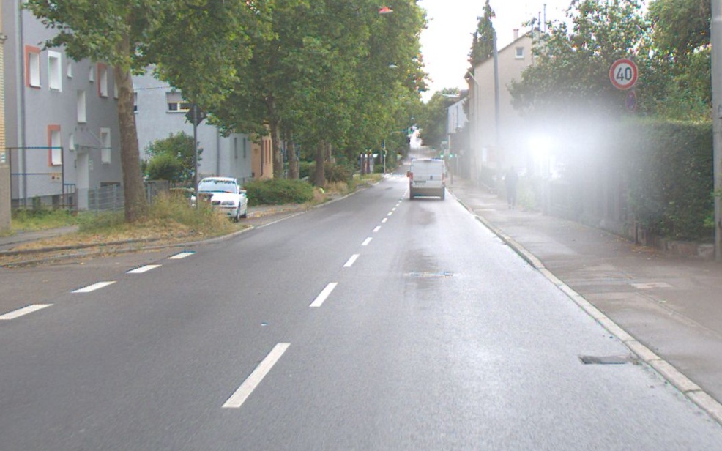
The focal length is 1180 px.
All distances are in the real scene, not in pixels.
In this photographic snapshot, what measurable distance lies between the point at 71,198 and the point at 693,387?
4358 cm

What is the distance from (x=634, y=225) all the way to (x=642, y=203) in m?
2.55

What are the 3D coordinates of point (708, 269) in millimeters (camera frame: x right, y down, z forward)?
(5359, 649, 17945)

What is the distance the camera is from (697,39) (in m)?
26.5

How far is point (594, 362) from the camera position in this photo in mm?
10170

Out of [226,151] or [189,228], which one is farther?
[226,151]

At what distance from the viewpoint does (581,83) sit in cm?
3323

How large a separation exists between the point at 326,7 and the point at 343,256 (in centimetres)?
2797

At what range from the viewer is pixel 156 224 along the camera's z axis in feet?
89.4

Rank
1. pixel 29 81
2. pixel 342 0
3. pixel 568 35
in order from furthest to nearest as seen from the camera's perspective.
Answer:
1. pixel 342 0
2. pixel 29 81
3. pixel 568 35

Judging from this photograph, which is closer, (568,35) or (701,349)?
(701,349)

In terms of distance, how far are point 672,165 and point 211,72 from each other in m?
15.3

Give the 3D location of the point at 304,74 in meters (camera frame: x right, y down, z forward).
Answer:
(-2.37, -6.05, 49.83)

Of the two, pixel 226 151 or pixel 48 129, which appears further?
pixel 226 151

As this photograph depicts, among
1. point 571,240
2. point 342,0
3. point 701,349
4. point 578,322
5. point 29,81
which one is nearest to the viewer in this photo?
point 701,349

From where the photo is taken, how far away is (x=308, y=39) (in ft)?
160

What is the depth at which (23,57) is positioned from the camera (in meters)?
43.4

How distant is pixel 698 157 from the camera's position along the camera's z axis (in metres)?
19.4

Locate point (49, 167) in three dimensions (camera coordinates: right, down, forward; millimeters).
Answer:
(-11885, -2138, 46345)

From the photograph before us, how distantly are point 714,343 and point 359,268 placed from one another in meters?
9.91

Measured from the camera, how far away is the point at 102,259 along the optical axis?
23077 millimetres

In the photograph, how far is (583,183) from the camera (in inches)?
1311

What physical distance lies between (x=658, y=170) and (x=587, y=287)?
5.14 metres
